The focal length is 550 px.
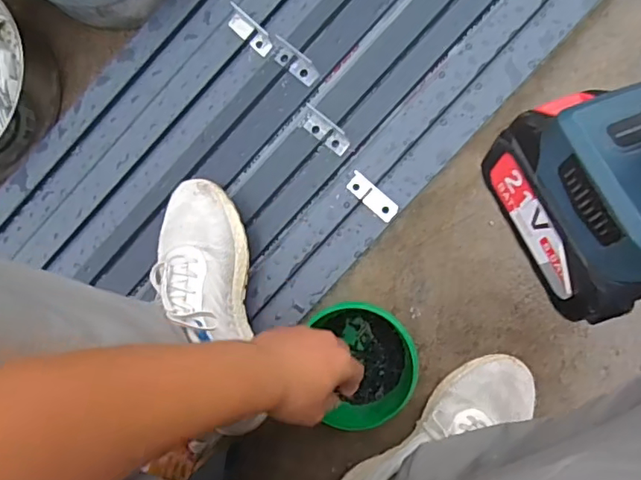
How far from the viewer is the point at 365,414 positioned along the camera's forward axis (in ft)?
2.012

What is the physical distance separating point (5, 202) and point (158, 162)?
211mm

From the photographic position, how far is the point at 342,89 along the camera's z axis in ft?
2.098

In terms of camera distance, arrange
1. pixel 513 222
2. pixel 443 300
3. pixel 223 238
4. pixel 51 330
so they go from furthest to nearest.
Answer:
pixel 443 300 > pixel 223 238 > pixel 51 330 > pixel 513 222

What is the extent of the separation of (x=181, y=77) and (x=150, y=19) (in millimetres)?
84

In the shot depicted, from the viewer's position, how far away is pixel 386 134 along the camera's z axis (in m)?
0.638

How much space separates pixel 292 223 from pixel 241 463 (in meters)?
0.295

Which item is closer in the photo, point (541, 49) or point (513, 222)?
point (513, 222)

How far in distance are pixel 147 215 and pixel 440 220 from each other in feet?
1.184

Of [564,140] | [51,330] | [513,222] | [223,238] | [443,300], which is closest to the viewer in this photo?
[564,140]

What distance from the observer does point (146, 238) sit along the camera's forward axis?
0.672 m

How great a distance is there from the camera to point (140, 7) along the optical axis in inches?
26.94

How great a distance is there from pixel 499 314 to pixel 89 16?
2.054 feet

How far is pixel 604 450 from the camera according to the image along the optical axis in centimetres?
29.1

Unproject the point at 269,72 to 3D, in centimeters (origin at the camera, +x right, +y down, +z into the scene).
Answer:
(-6.2, -20.2, 66.2)

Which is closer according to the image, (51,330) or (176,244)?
(51,330)

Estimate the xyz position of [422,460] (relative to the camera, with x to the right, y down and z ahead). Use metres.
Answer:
(0.098, 0.211, 0.523)

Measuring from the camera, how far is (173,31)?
0.690 meters

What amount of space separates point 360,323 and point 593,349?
272 millimetres

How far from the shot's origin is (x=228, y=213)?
607 mm

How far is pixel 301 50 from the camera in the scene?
2.110 feet

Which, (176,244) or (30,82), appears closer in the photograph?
(176,244)

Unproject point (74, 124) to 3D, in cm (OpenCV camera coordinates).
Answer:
(-31.5, -14.9, 70.3)
